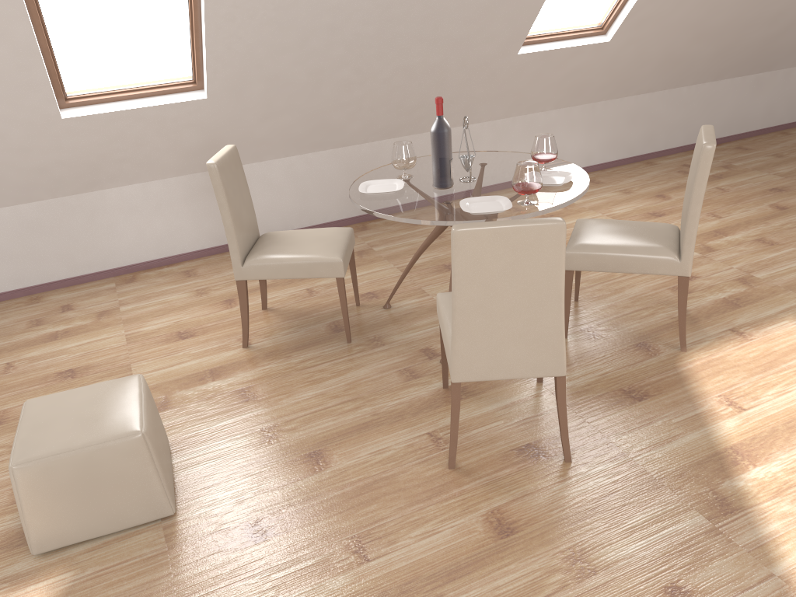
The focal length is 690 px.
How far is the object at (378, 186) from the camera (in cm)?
345.4
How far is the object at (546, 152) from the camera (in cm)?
350.1
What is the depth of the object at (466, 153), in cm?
341.7
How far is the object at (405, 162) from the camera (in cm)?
359.1
